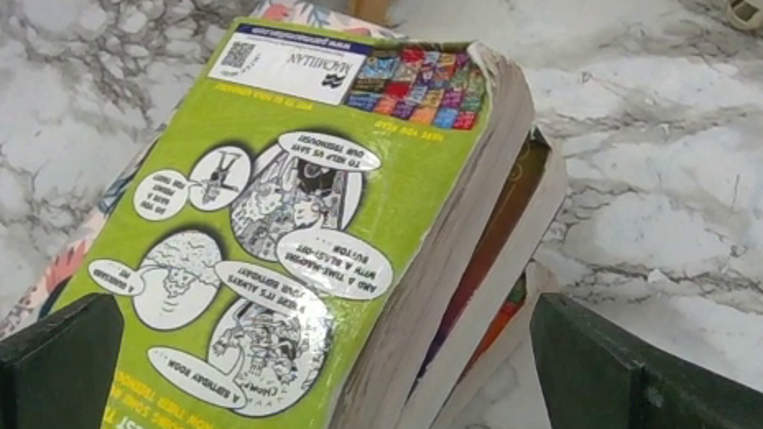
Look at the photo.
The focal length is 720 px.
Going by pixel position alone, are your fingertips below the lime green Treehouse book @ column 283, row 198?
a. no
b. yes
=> b. yes
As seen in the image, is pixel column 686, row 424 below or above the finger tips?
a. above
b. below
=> b. below
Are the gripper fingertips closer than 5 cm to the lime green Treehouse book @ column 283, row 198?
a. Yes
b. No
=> b. No
